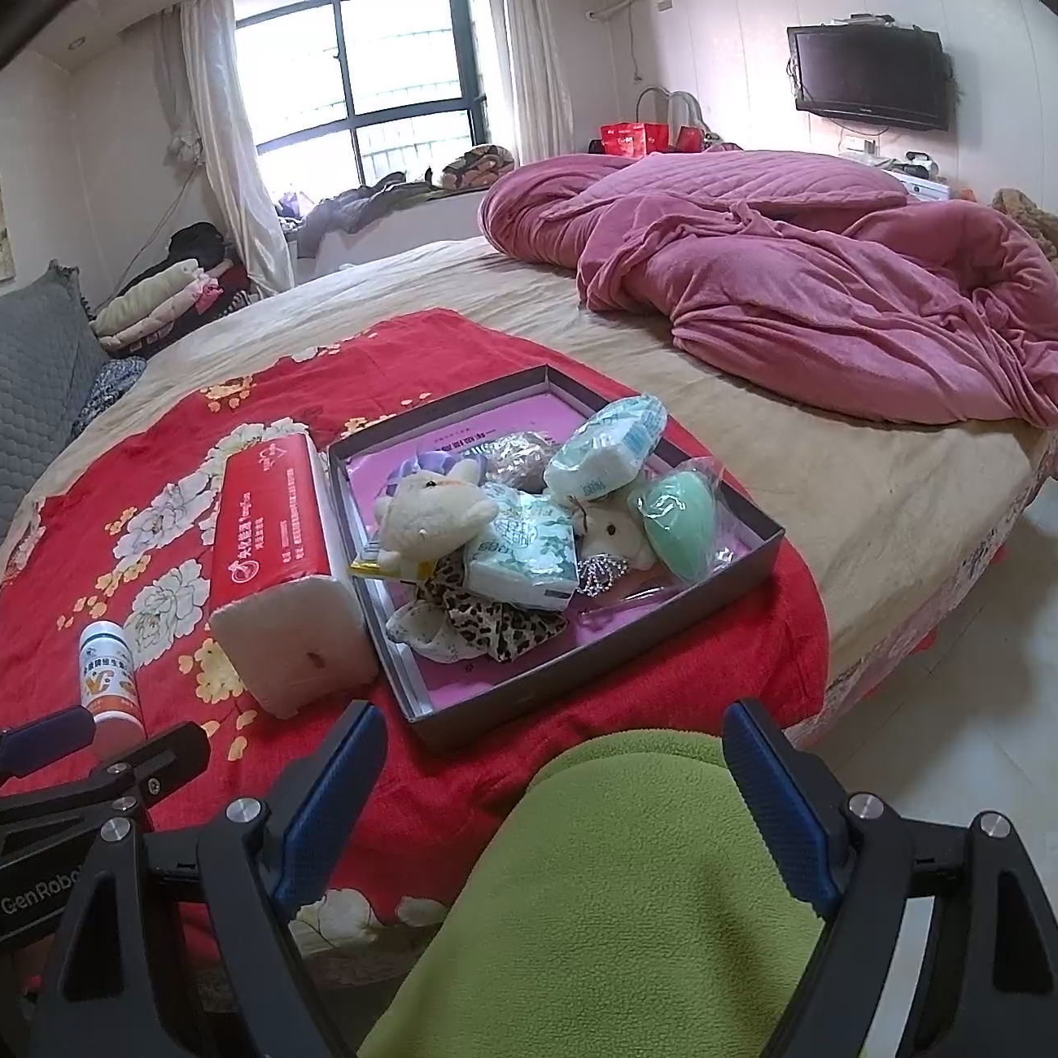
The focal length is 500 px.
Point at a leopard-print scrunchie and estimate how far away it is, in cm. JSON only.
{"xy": [501, 621], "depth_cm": 24.1}
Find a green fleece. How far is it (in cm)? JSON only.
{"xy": [627, 894], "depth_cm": 13.1}
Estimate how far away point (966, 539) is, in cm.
35.5
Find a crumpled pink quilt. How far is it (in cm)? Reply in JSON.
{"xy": [808, 275], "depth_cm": 41.4}
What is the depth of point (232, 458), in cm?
30.4
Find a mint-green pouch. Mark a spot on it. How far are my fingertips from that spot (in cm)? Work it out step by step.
Where the fingertips would meet: pixel (562, 706), depth ≈ 12.9 cm
Mint-green pouch: pixel (676, 520), depth ≈ 25.3 cm
Ahead = object depth - fingertip depth = 25.3 - 12.9 = 12.4 cm
Right of the fingertips ≈ 6.0 cm
Down from the fingertips ≈ -6.2 cm
Distance = √(ahead² + right² + down²) = √(12.4² + 6.0² + (-6.2)²) = 15.1 cm
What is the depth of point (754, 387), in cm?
46.4
